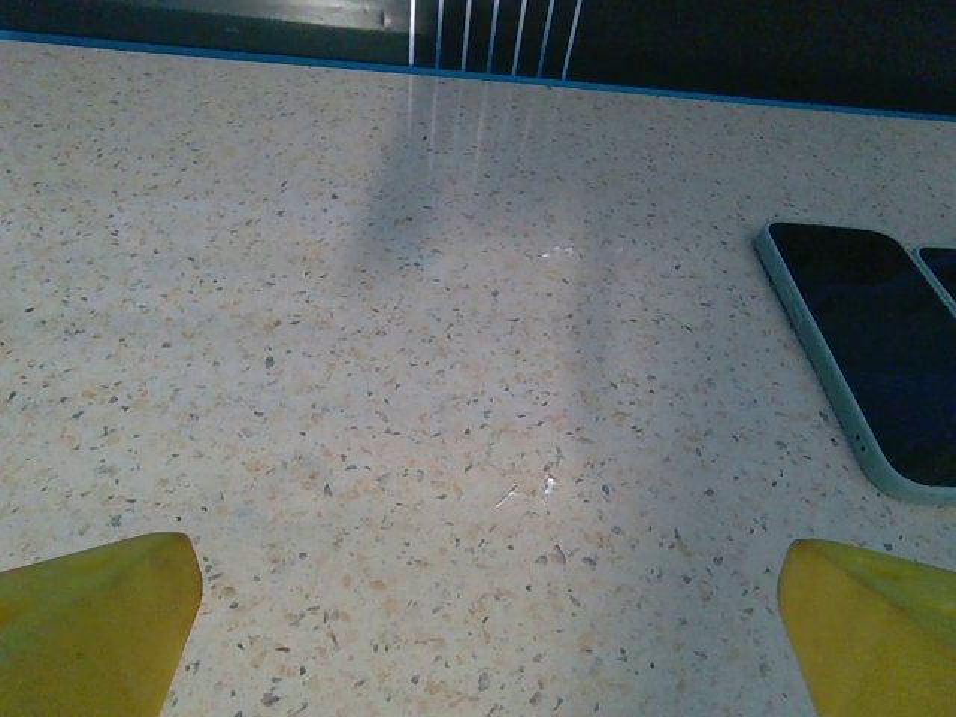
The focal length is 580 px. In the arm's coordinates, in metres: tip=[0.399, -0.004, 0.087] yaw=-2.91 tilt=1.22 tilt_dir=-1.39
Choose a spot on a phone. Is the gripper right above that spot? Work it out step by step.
Phone: at (874, 327)
Where the gripper would land: (447, 691)
Gap right in the image ≈ 0.175 m
Gap up in the image ≈ 0.142 m
Image right, in the arm's axes = (cos(yaw), sin(yaw)) = (cos(-2.91), sin(-2.91)) = (-0.973, -0.230)
Image up, in the arm's axes = (-sin(yaw), cos(yaw)) = (0.230, -0.973)
Move = gap right · image right + gap up · image up = 0.175 · (-0.973, -0.230) + 0.142 · (0.230, -0.973) = (-0.138, -0.178) m
Target = tip + move = (0.399, -0.004) + (-0.138, -0.178) = (0.261, -0.182) m
Length of the move = √((-0.138)² + (-0.178)²) = 0.225 m
Lined up (within 0.02 m)? 0.225 ≥ 0.02, so no
